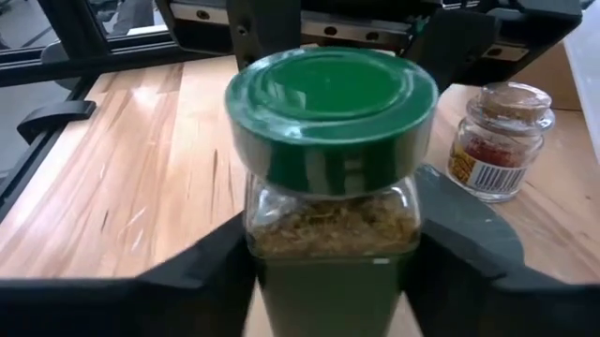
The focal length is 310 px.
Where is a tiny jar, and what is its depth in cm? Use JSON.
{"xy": [504, 124], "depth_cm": 15.5}
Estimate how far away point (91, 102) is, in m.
0.291
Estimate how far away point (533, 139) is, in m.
0.154
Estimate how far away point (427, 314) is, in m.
0.080
